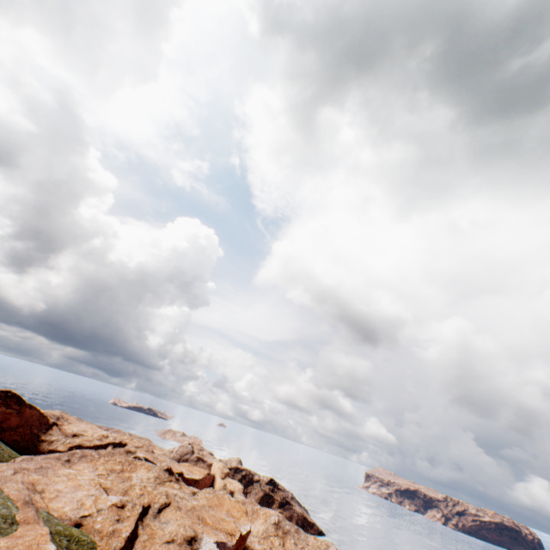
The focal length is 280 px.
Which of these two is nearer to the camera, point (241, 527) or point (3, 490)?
point (3, 490)

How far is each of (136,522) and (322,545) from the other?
4385 centimetres

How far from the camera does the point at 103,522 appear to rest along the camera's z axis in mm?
33500

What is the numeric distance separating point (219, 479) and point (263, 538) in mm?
24251

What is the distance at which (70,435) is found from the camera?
2657 inches

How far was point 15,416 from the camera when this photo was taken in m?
53.1

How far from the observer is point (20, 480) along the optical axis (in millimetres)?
33656

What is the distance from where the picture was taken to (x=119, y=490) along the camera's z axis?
42.8 metres

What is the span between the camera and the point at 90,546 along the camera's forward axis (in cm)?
2947

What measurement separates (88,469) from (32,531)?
28324 mm

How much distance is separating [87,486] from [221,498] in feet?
77.2

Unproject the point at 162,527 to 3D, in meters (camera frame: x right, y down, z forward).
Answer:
(-15.25, 34.31, 37.41)

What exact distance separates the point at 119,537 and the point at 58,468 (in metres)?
18.1

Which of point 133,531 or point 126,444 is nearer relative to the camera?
point 133,531

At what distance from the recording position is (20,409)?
54.1 m

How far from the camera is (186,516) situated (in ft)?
130

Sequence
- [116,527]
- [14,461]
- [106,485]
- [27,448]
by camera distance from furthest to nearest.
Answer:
[27,448]
[106,485]
[14,461]
[116,527]

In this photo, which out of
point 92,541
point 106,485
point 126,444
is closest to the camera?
point 92,541

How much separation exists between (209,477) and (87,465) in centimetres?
3802

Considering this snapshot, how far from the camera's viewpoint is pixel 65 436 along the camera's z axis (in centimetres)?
6625

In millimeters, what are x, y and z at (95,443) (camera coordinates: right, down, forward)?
(-43125, 40643, 66188)

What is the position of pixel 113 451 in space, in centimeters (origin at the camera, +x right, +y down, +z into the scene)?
(-3433, 3763, 5859)
